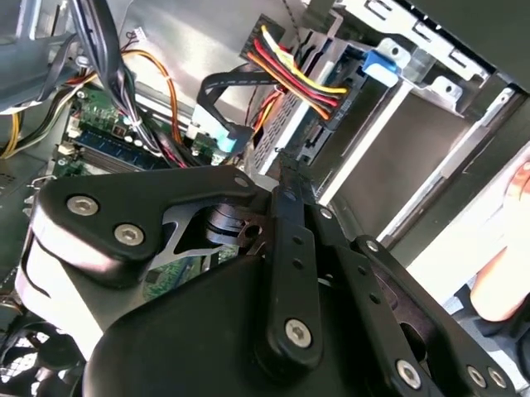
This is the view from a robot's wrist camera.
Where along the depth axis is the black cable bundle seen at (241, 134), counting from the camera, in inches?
It's about 5.8 inches away.
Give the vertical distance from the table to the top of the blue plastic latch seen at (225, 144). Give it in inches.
Its top is 7.1 inches up.
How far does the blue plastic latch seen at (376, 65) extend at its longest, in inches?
Around 0.7 inches long.
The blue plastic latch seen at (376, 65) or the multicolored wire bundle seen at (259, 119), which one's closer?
The blue plastic latch is nearer the lens.
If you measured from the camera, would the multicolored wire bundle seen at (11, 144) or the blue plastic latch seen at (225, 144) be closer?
Closer: the blue plastic latch
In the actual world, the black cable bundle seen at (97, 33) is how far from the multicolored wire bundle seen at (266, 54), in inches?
roughly 3.5 inches
